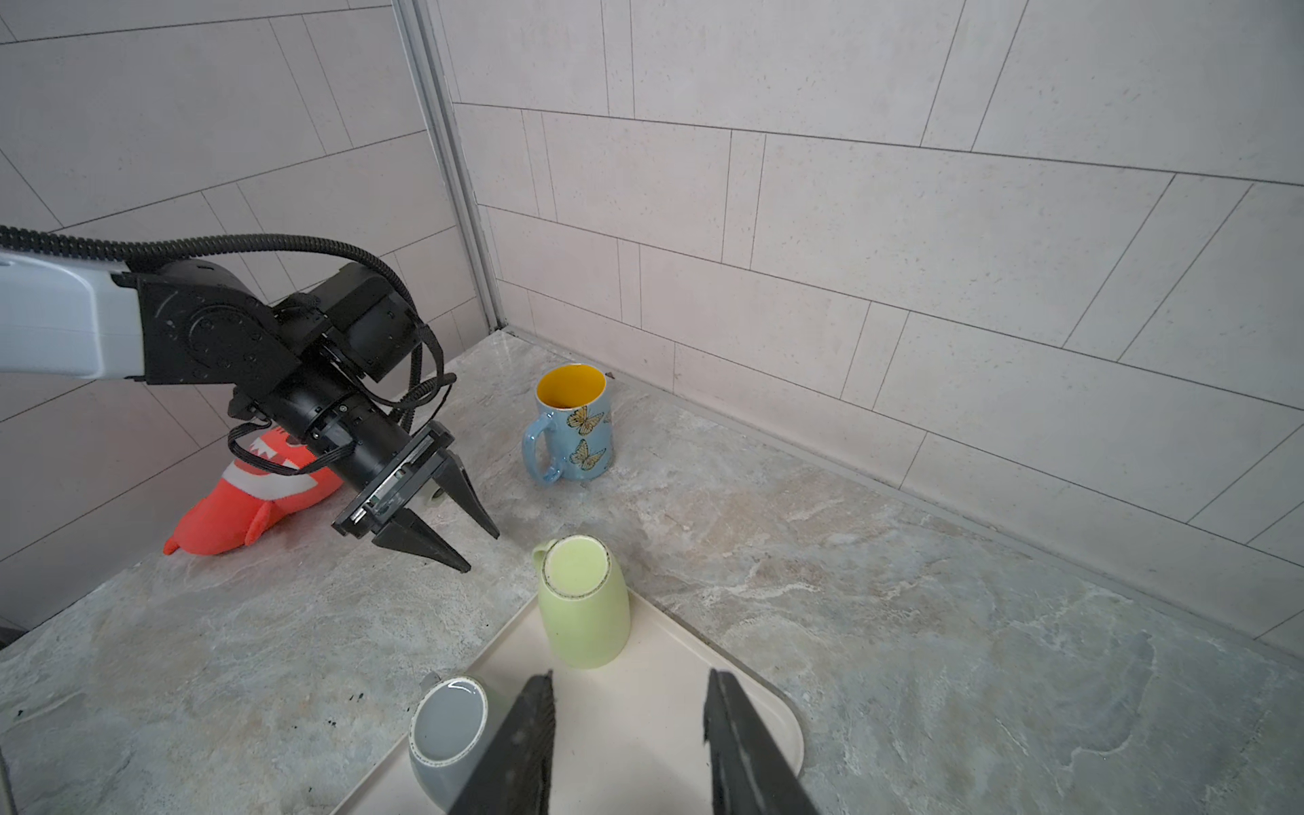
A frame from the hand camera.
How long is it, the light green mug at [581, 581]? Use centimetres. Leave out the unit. 11.7
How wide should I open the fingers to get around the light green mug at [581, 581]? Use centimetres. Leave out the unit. 7.3
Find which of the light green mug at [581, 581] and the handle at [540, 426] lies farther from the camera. handle
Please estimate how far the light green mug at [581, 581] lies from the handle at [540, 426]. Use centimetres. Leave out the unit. 20.4
